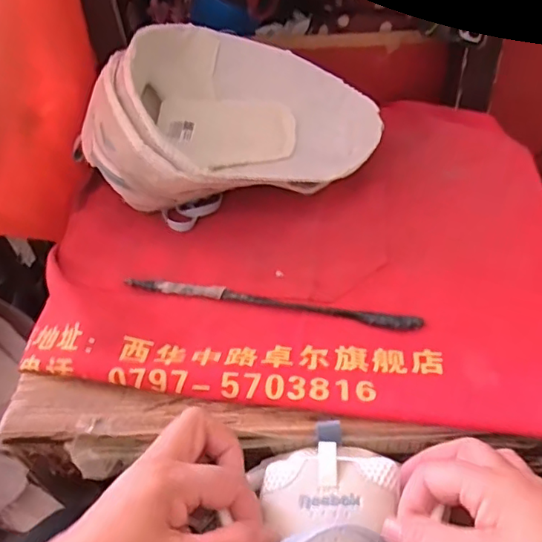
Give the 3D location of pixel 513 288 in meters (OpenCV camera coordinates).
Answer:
(0.183, 0.013, 0.422)

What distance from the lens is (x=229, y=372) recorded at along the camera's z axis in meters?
0.39

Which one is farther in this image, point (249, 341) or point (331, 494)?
point (249, 341)

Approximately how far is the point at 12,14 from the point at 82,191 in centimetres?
16.4

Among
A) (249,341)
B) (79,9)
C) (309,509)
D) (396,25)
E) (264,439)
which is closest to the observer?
(309,509)

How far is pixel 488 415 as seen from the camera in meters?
0.36

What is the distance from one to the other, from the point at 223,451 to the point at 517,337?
219 millimetres

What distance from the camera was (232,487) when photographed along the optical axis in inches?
12.19

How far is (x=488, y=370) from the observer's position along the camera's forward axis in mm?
381

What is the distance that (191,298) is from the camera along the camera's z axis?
1.464 ft

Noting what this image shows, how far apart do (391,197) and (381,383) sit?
0.626 feet

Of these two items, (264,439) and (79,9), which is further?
(79,9)

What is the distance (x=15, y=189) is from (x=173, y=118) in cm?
16.8

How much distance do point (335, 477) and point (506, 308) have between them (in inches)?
7.33

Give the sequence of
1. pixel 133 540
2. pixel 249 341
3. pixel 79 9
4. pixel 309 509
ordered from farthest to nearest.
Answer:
1. pixel 79 9
2. pixel 249 341
3. pixel 309 509
4. pixel 133 540

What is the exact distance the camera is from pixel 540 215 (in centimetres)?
46.8

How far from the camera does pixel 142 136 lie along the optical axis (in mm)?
439

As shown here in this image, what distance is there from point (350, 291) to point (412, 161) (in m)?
0.17

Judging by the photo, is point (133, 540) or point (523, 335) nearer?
point (133, 540)

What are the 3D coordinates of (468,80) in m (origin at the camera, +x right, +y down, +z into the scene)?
(0.189, -0.182, 0.536)

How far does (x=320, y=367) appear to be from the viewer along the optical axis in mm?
394

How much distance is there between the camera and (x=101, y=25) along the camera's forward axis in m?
0.52

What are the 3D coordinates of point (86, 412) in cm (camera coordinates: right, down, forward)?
(-13.0, 10.0, 39.5)
